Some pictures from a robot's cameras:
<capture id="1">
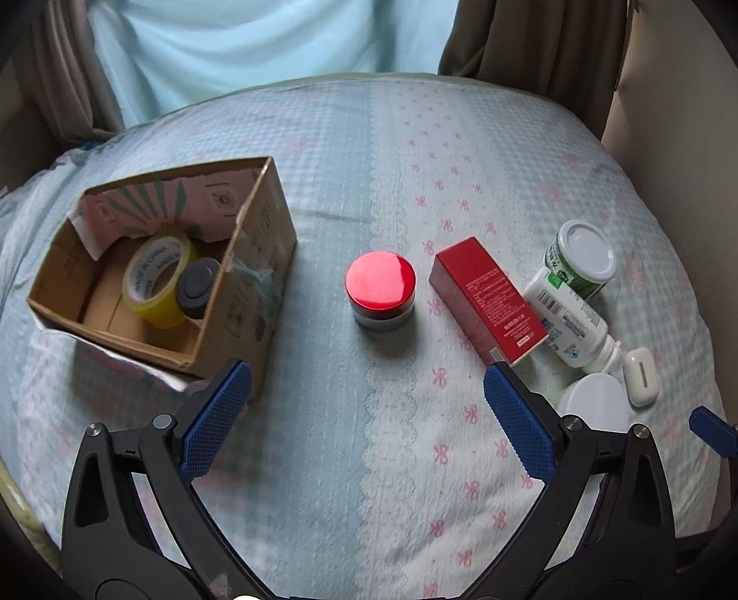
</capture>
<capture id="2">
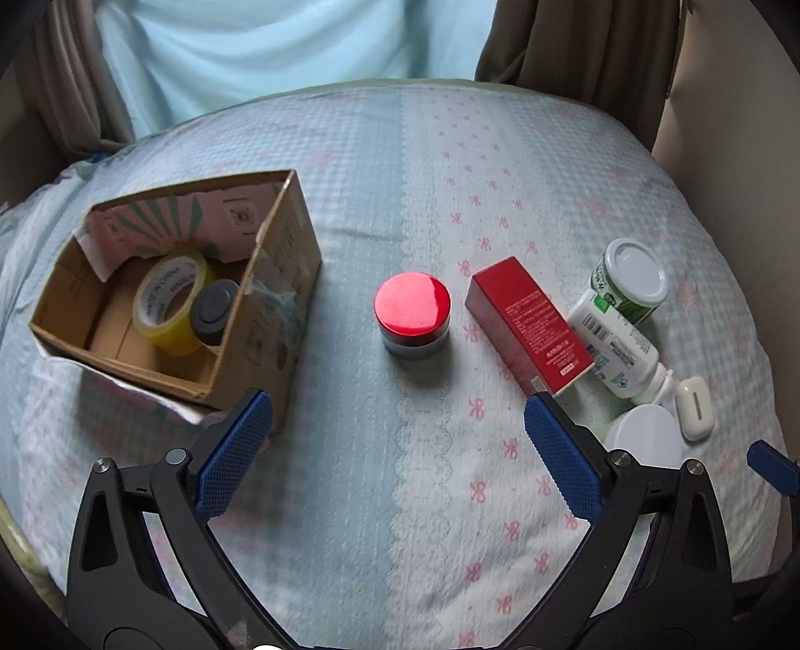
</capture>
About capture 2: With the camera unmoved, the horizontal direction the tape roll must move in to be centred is right.
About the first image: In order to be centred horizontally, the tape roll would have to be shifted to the right.
